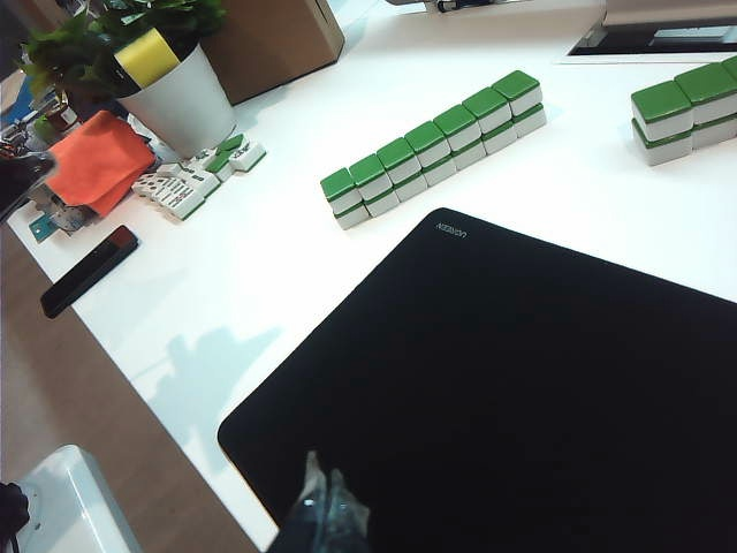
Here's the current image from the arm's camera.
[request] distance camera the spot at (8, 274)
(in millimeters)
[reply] Looks like 2911 millimeters.
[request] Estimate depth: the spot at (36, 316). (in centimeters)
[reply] Approximately 240.4 centimeters.
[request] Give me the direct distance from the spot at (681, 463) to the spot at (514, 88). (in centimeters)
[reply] Estimated: 36.4 centimeters.
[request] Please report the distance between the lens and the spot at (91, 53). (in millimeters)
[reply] 699 millimeters or so.
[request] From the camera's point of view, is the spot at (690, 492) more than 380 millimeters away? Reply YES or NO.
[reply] NO
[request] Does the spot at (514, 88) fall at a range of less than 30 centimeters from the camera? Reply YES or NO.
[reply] NO
